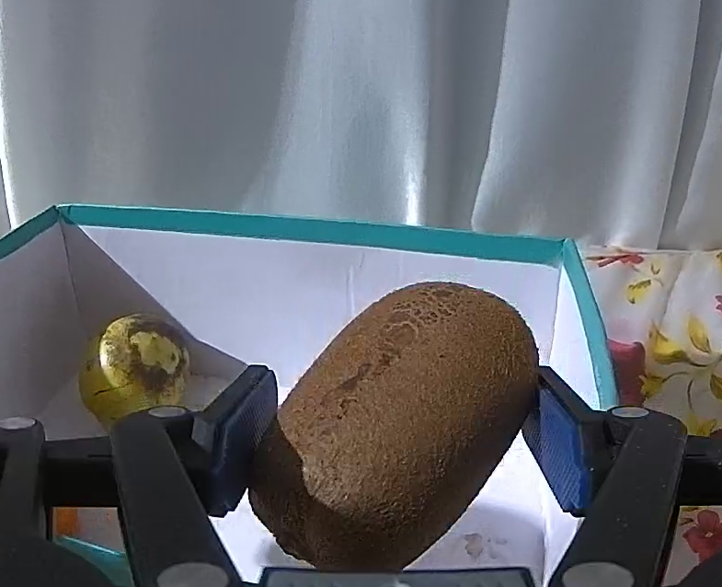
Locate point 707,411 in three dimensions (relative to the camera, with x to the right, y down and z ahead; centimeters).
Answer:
(19.0, 7.0, 34.3)

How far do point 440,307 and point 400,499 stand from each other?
0.123 feet

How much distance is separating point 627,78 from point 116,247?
342 millimetres

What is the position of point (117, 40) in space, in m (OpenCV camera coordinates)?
(-0.159, -0.158, 0.400)

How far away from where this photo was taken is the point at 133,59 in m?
0.410

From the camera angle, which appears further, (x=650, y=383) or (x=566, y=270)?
(x=650, y=383)

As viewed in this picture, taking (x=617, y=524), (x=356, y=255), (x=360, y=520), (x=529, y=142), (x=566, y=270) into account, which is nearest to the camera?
(x=617, y=524)

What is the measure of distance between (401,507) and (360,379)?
23 millimetres

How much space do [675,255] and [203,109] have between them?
0.368m

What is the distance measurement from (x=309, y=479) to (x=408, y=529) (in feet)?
0.059

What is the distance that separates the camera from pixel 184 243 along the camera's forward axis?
35.1cm

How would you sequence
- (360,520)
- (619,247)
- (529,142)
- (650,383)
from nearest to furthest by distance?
(360,520) < (650,383) < (529,142) < (619,247)

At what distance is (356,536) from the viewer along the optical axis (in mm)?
105

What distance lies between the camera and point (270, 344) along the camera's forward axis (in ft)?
1.225

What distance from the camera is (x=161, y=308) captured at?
0.378m

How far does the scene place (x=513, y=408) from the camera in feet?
0.391

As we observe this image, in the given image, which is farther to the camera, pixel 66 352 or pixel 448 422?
pixel 66 352

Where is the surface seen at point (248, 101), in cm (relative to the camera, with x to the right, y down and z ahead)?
(-7.6, -12.6, 44.1)

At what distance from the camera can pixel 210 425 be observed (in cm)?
10.4

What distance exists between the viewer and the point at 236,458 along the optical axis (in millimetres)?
109

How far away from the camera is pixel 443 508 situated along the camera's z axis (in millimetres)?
110

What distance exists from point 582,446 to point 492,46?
371 millimetres

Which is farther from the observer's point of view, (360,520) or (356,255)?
(356,255)
